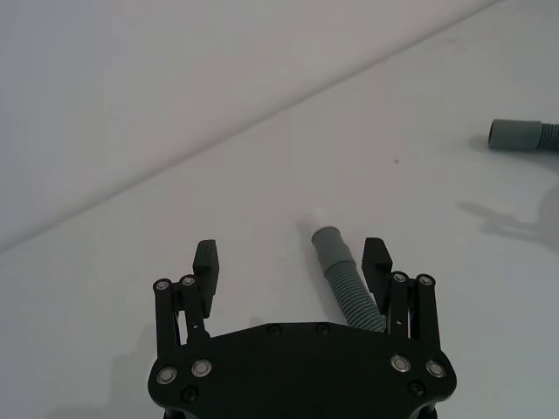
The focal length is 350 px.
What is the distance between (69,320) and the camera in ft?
1.018

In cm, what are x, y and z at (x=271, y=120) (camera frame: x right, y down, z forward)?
(-1.0, -12.2, 46.8)

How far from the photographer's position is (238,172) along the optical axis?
1.342 feet

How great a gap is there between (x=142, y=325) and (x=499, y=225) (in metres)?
0.330

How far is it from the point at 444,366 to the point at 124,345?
274 mm

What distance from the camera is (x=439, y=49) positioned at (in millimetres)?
522

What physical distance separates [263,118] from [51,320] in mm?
338

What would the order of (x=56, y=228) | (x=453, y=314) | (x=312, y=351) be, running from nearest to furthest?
(x=312, y=351)
(x=453, y=314)
(x=56, y=228)

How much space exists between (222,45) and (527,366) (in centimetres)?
40.3

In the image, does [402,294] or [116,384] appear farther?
[116,384]

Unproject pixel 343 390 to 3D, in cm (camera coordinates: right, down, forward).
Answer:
(1.7, 4.8, 9.1)

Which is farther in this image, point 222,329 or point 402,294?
point 222,329

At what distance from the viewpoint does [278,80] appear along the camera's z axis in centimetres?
45.2

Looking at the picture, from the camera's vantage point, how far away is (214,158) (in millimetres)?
430

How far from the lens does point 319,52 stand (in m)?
0.456

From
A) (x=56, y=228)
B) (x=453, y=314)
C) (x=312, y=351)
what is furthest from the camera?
(x=56, y=228)

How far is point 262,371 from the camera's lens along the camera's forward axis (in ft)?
0.318

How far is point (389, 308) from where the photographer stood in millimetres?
134

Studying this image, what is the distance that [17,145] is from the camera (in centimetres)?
34.8

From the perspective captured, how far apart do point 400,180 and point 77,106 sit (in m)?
0.347

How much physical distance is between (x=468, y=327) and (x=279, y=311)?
14.6cm

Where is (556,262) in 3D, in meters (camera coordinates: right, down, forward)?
(0.219, 0.041, 0.268)
